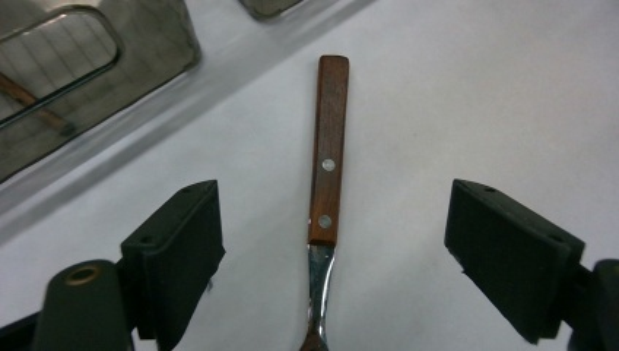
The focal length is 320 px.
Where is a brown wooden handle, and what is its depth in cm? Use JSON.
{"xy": [333, 63], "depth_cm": 16.5}
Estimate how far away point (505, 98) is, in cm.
17.9
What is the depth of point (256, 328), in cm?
13.8
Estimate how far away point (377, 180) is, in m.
0.160
